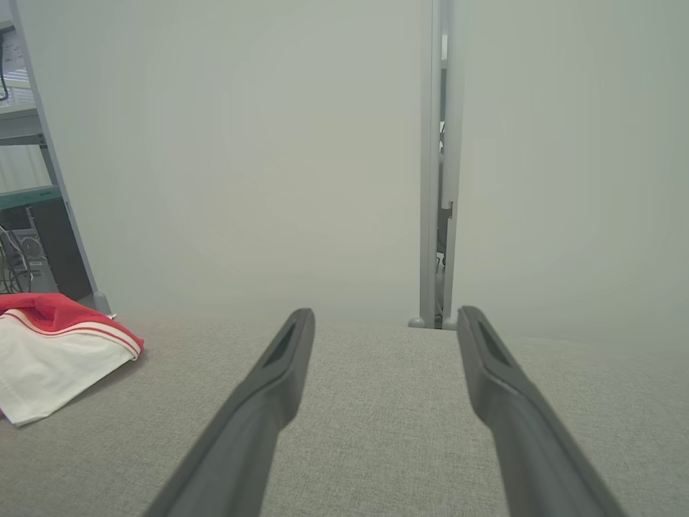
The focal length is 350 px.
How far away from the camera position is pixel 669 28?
1.653 feet

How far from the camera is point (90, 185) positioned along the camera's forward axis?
100.9 centimetres

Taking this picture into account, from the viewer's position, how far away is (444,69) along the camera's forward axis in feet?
2.16

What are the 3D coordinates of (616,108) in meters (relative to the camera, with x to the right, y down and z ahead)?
(0.449, -0.251, 0.558)

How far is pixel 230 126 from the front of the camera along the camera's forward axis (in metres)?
0.82

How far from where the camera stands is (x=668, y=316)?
1.974ft

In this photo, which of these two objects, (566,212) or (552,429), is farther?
(566,212)

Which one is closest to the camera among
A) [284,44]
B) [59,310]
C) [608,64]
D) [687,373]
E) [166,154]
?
[687,373]

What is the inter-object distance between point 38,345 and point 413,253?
23.67 inches

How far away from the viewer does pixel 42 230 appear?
1.67 m

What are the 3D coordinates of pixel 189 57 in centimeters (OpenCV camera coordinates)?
(-32.1, -41.9, 80.3)

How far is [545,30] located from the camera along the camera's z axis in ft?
1.87

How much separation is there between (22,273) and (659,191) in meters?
2.30

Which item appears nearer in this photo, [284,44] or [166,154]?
[284,44]

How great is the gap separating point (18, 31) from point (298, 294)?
36.97 inches

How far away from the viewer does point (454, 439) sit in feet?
0.89

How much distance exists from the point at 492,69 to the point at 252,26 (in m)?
0.47

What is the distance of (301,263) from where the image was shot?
857 millimetres

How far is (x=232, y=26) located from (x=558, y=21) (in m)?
0.60

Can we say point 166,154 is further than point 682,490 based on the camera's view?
Yes

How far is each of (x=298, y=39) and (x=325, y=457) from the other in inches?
28.73

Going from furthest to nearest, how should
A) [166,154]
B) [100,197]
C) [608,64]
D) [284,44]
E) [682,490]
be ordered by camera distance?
[100,197] → [166,154] → [284,44] → [608,64] → [682,490]

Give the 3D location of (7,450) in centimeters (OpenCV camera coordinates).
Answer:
(-29.0, 16.5, 30.9)
